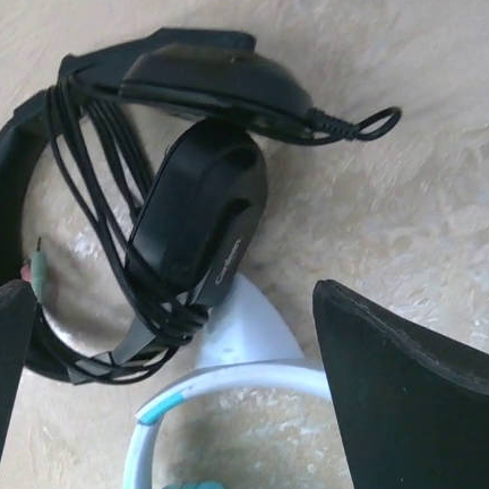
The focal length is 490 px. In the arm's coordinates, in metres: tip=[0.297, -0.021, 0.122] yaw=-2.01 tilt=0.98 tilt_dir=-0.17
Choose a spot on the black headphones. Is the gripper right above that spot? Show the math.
Black headphones: at (190, 73)
Where the gripper would land: (246, 277)
Gap right in the picture ~ -0.009 m
Gap up in the picture ~ 0.083 m
Picture right, in the arm's axes = (cos(yaw), sin(yaw)) = (cos(-2.01), sin(-2.01)) = (-0.425, -0.905)
Picture up, in the arm's axes = (-sin(yaw), cos(yaw)) = (0.905, -0.425)
Move = gap right * picture right + gap up * picture up = -0.009 * (-0.425, -0.905) + 0.083 * (0.905, -0.425) = (0.079, -0.027) m
Goal = tip + move = (0.297, -0.021) + (0.079, -0.027) = (0.376, -0.048) m
Distance to move = sqrt(0.079**2 + (-0.027)**2) = 0.083 m
Lined up (within 0.02 m)? 0.083 >= 0.02, so no
